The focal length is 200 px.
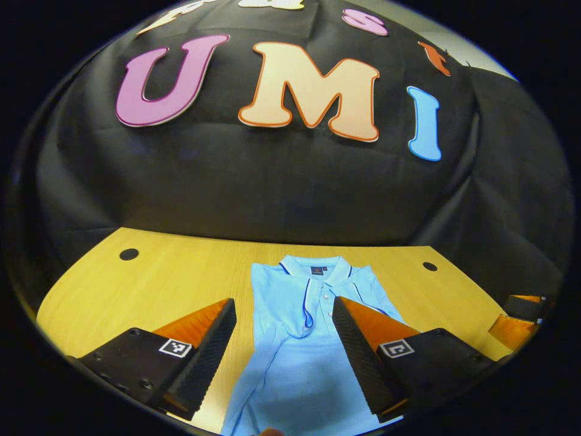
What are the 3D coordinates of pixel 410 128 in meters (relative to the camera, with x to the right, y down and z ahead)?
(0.333, -0.283, 0.405)

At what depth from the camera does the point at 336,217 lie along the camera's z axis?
48.5 centimetres

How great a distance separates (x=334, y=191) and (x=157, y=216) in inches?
17.83

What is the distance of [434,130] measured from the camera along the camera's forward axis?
406 millimetres

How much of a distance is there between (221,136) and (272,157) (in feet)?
0.400

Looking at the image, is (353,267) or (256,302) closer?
(256,302)

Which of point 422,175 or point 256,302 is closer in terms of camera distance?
point 256,302

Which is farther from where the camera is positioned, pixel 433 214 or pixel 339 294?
pixel 433 214

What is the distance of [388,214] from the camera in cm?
49.8

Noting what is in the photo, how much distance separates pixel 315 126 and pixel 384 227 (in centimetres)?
36.5

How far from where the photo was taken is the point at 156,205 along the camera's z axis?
0.396 meters

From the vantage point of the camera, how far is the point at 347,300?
0.134m

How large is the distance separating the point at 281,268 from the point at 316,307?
122mm

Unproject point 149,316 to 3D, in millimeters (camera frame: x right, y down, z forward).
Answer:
(-219, 173, 202)

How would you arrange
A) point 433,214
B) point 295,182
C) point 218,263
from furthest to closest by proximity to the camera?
point 433,214 → point 295,182 → point 218,263

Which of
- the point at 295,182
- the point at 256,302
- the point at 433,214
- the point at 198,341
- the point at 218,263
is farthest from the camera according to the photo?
the point at 433,214

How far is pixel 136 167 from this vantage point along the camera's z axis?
13.43 inches

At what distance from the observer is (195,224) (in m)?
0.436

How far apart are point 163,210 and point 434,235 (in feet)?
2.858

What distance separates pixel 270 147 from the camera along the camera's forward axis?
0.384 metres

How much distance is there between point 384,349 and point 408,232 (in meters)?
0.592

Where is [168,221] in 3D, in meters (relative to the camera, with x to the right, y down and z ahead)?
(-0.310, 0.010, 0.422)

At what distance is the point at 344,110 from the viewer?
37.2cm
